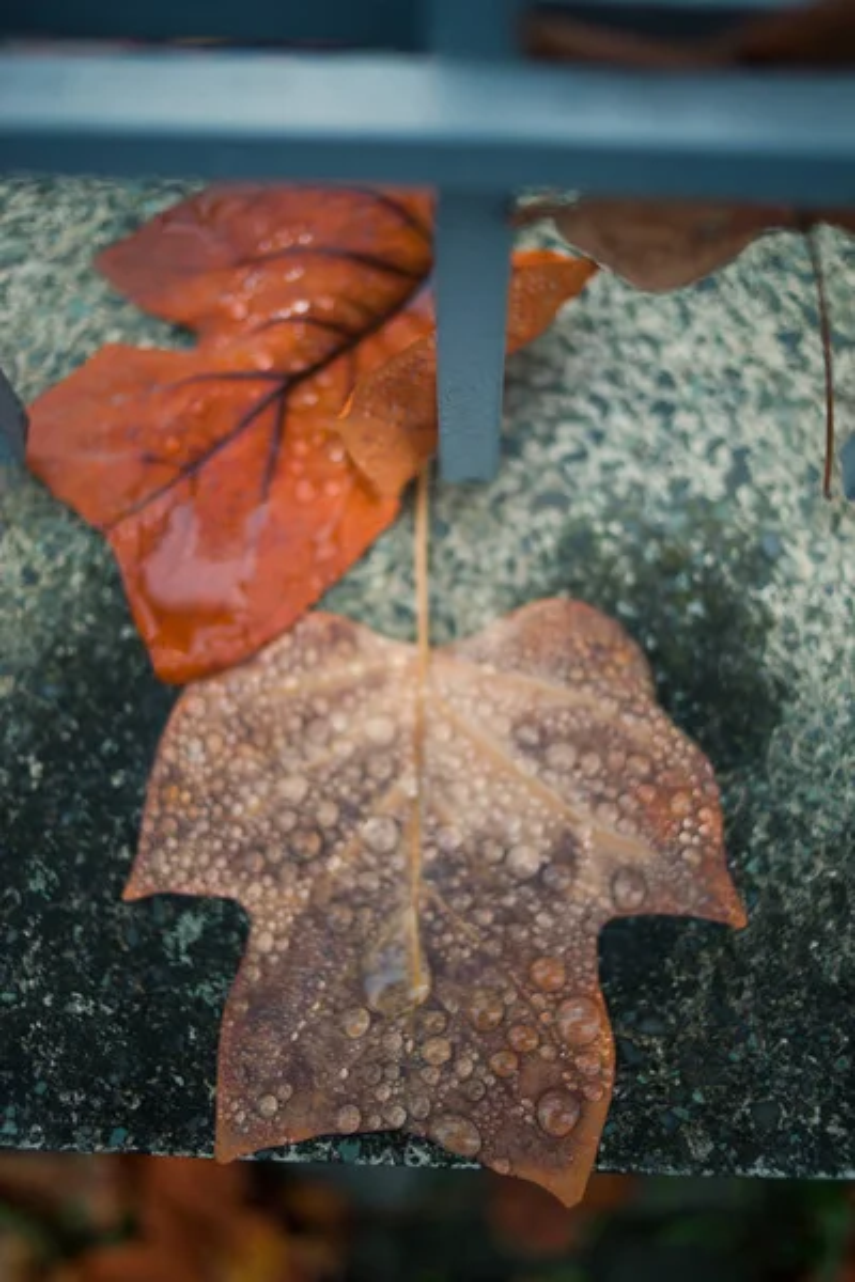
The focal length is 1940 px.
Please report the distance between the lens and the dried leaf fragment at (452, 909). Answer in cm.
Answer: Maybe 41.8cm.
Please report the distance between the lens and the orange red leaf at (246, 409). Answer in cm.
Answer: Maybe 41.7cm.
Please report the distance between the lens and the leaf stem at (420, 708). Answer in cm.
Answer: Maybe 41.8cm.
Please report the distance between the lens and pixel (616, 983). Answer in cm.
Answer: Maybe 42.0cm.
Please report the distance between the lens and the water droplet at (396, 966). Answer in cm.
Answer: Maybe 41.8cm.
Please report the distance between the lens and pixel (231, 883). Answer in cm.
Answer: Maybe 41.9cm.
